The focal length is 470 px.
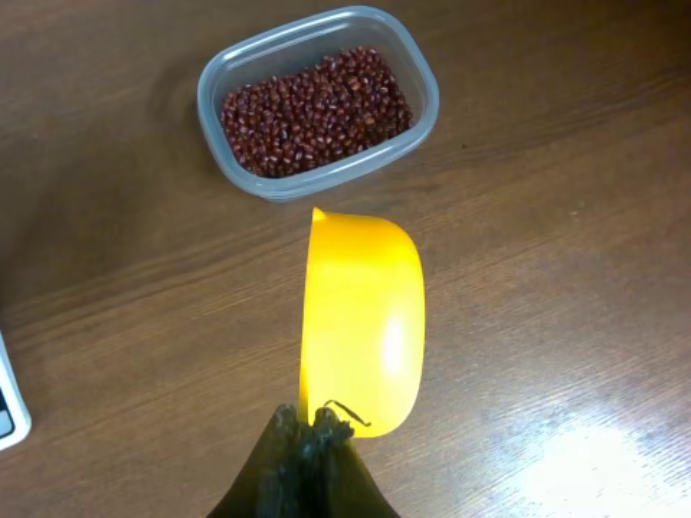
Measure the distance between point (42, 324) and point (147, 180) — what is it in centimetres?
13.6

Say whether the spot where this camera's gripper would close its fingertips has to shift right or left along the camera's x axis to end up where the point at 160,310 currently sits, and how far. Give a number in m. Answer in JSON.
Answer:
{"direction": "left", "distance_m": 0.133}

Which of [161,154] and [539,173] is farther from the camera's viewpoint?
[539,173]

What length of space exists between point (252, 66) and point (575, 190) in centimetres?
28.2

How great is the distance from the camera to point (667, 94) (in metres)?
0.441

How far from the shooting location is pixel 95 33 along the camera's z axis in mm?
396

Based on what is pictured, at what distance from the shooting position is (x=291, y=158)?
0.340 m

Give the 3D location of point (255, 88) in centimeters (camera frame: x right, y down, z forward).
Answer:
(-6.8, -12.9, 34.9)

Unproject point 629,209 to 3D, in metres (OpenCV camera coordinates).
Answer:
(0.237, -0.042, 0.408)

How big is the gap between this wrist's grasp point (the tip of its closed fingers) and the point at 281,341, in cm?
26.0

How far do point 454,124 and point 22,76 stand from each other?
37.4 cm

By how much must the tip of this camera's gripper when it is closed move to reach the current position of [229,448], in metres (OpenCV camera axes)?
(-0.075, 0.101, 0.233)

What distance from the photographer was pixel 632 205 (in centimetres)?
40.9

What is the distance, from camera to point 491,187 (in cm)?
39.9

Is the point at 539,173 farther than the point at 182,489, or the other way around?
the point at 539,173

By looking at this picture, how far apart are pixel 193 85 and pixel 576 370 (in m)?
0.387

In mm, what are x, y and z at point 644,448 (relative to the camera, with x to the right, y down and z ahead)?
(220, 140, 361)

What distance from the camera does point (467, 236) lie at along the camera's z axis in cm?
38.6

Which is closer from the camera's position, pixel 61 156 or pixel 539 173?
pixel 61 156

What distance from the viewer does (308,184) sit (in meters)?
0.312

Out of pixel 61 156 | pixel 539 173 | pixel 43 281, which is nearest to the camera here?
pixel 43 281

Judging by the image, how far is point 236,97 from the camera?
0.343 m

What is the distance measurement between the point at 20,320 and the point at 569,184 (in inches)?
17.77

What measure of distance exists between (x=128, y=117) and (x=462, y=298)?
0.312 meters

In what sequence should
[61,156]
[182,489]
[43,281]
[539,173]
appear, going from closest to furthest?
[182,489], [43,281], [61,156], [539,173]

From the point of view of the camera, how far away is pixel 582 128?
423mm

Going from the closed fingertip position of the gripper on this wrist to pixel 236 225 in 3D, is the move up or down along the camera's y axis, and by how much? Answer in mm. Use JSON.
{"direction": "up", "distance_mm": 62}
